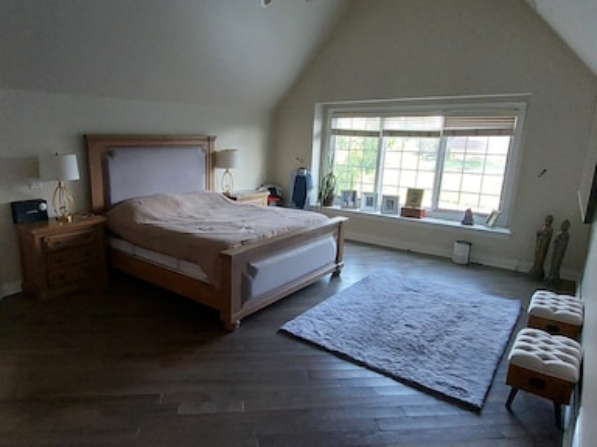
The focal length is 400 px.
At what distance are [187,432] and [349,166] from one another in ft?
15.2

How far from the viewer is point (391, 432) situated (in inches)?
82.8

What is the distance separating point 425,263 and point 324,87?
2.66 meters

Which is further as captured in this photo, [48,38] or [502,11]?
[502,11]

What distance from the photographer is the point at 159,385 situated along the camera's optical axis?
7.34 ft

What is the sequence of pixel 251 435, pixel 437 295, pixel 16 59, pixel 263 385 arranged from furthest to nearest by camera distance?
1. pixel 437 295
2. pixel 16 59
3. pixel 263 385
4. pixel 251 435

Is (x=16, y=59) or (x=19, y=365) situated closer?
(x=19, y=365)

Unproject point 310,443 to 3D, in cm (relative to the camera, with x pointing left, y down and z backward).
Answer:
(-4, 106, -196)

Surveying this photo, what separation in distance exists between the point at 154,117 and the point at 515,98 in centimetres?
386

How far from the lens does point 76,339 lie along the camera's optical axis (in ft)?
8.61

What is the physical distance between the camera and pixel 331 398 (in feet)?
7.58

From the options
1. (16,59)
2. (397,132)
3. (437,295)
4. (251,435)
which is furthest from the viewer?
(397,132)

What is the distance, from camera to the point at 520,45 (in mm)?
4392

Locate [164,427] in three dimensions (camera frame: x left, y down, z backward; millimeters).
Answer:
(686, 1033, -1928)

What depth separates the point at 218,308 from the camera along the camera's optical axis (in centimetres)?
300

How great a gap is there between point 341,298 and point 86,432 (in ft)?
7.62

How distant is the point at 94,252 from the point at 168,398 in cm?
191

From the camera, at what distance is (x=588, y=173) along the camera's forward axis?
2323 mm

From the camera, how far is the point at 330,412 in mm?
2192

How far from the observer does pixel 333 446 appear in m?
1.96

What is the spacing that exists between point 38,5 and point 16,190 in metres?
1.53

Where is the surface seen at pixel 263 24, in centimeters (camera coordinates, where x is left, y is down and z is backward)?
(39, -211, -419)
